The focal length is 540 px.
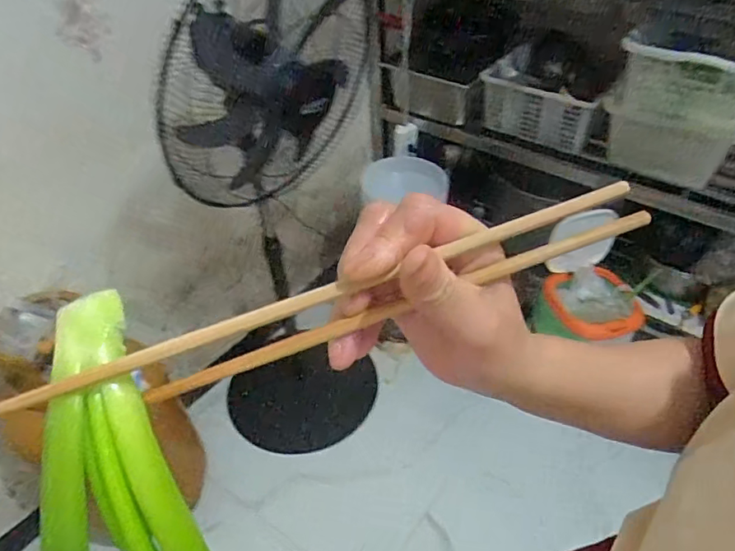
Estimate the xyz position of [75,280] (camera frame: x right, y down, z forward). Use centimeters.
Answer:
(-67.6, 1.3, 131.3)

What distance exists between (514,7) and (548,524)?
1426mm

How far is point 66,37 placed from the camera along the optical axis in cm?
112.0

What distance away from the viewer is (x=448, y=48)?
68.85 inches

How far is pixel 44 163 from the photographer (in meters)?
1.237

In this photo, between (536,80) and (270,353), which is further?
(536,80)

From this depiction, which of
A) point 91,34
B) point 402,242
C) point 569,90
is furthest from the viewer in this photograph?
point 569,90

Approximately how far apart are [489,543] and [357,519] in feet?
1.209

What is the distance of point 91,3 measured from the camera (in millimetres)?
1096

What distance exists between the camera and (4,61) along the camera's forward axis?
1.128m

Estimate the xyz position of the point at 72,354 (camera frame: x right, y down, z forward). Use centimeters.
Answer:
(-11.6, 3.2, 22.2)

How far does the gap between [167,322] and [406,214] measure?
1.396 m

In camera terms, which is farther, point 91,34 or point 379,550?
point 379,550

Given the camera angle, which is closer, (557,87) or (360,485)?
(360,485)

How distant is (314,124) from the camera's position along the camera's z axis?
3.919 ft

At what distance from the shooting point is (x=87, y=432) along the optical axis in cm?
21.7

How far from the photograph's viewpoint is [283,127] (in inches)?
46.91

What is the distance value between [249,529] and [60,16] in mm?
1215

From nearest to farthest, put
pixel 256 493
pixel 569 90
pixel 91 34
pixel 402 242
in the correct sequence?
pixel 402 242
pixel 91 34
pixel 256 493
pixel 569 90

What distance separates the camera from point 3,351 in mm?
1018

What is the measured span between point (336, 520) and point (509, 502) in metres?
0.478

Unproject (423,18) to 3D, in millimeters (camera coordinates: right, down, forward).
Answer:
(170, -760, 1622)

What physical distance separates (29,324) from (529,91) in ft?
4.653
